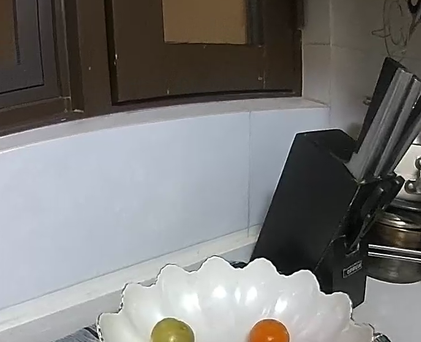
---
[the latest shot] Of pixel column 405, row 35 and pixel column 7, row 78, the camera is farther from pixel column 405, row 35.
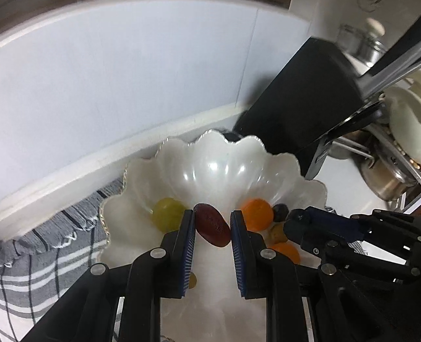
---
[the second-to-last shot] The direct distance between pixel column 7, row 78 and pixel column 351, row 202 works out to 46.9 cm.
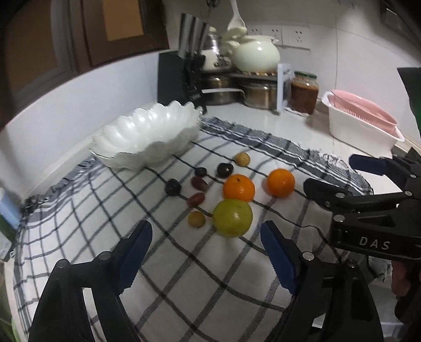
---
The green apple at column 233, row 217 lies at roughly 17.8 cm from the camera.
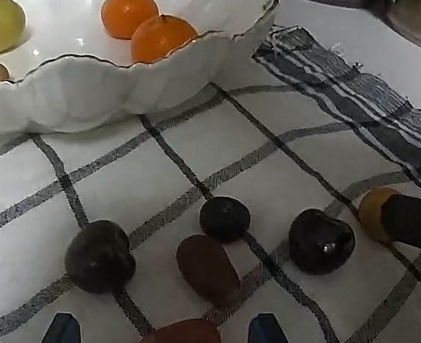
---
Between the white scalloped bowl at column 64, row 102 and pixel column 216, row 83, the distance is 13.2 cm.
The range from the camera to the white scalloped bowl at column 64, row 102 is 16.9 cm.
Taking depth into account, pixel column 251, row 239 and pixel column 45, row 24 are 27.3 cm apart.
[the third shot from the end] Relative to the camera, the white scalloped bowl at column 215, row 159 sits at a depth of 28.8 cm.
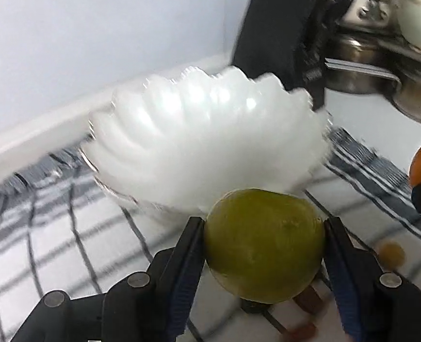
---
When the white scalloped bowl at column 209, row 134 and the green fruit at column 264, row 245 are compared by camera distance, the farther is the white scalloped bowl.
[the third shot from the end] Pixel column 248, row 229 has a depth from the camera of 18.6 cm.
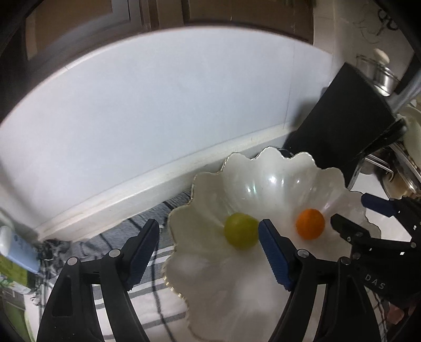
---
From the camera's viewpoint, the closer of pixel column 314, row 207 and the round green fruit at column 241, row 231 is the round green fruit at column 241, row 231.
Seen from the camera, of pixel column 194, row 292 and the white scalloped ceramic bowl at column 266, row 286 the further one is the white scalloped ceramic bowl at column 266, row 286.
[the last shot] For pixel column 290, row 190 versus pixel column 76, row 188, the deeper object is pixel column 290, row 190.
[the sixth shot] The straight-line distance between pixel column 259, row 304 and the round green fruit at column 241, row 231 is 10.1 cm.
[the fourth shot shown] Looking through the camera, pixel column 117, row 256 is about 14.5 cm away.
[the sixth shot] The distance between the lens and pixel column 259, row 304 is 14.5 cm.
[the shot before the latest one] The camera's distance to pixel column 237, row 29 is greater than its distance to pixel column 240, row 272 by 41.9 cm.
